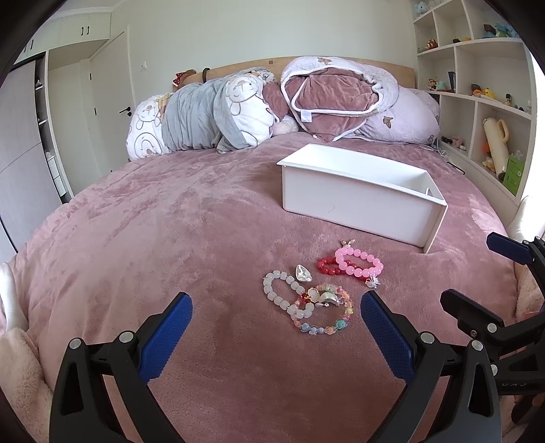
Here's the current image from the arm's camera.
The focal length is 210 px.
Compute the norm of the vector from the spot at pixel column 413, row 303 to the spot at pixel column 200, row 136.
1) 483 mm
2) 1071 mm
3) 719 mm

2)

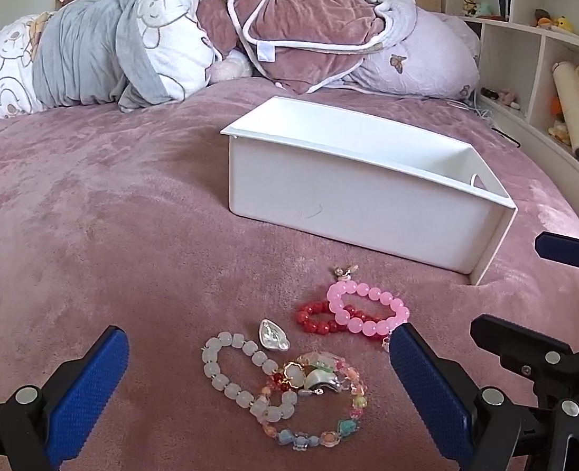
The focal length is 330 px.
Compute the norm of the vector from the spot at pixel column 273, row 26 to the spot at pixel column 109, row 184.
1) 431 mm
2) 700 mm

2)

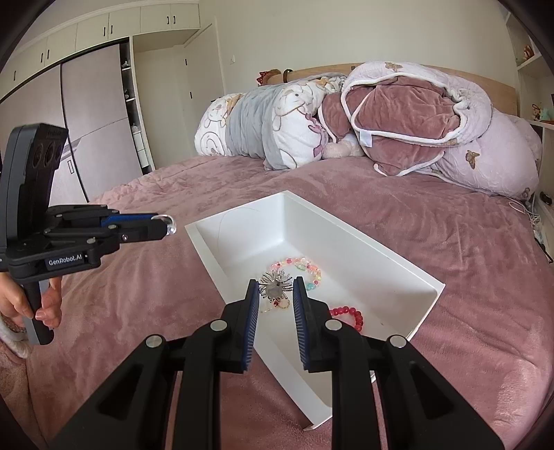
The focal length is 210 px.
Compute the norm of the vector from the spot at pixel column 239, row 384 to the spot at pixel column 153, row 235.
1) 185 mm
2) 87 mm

1)

